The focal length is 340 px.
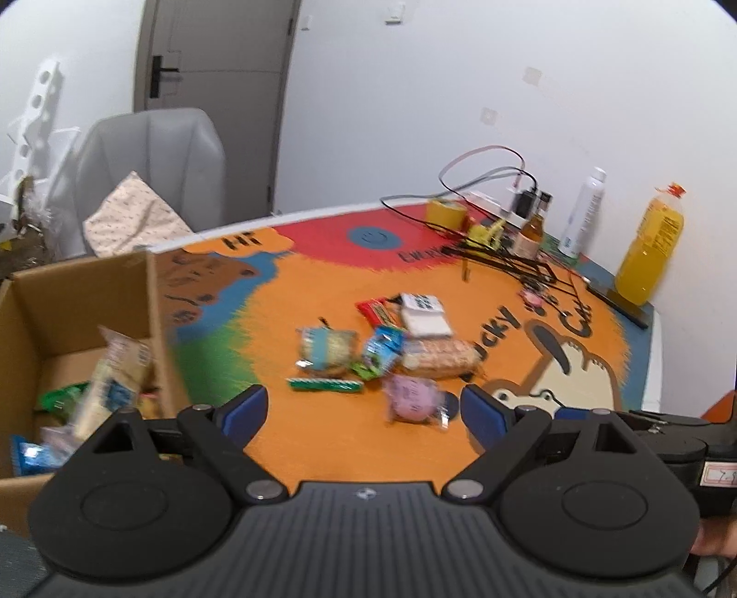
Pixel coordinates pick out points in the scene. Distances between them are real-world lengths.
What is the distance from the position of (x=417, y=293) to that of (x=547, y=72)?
2.694ft

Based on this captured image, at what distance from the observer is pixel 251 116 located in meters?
1.69

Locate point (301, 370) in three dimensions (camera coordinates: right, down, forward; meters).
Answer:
(-0.060, 0.059, 0.318)

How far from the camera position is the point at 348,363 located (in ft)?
1.04

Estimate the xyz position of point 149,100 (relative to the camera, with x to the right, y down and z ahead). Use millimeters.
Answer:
(-1096, -1057, 1248)

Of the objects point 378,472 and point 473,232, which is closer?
point 378,472

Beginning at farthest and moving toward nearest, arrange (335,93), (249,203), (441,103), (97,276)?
(249,203) → (335,93) → (441,103) → (97,276)

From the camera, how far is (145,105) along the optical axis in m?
1.25

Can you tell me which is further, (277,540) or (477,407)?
(477,407)

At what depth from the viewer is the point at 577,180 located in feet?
2.49

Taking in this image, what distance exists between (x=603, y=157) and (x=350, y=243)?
0.72 meters

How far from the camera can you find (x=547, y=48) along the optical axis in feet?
2.18

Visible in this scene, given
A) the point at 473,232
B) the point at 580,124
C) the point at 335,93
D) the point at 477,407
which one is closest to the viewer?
the point at 477,407

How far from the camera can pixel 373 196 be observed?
55.09 inches

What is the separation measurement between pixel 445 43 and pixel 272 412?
1233mm

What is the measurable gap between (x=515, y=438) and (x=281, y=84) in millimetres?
2165

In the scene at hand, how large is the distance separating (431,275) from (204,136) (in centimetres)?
79.5

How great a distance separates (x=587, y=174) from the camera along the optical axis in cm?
73.1

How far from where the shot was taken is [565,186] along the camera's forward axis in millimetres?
794

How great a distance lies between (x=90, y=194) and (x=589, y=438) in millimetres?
1084

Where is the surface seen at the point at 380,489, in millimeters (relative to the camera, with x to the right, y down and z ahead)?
(3, 35, 60)

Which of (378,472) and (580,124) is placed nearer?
(378,472)

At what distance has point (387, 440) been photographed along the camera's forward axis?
27.3cm
